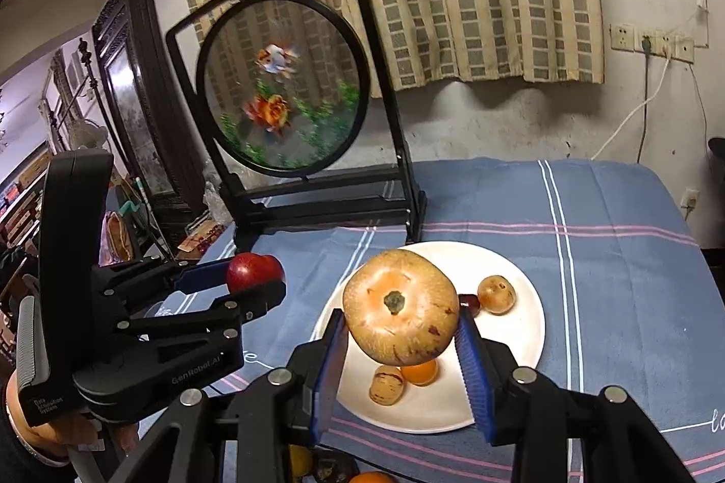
How wide is the tan round fruit located at (x=400, y=303) where the fingers would close on it?
1.6 inches, roughly.

Estimate how far the white plate located at (x=434, y=409) lies from the red fruit located at (x=250, y=269) in the physical scene.
About 8.6 inches.

Do you think the red fruit located at (x=250, y=269) or the tan round fruit located at (x=400, y=303) is closer to the camera?
Should be the tan round fruit.

Checking: how far is the blue cloth from my camera right now?
Around 13.4 inches.

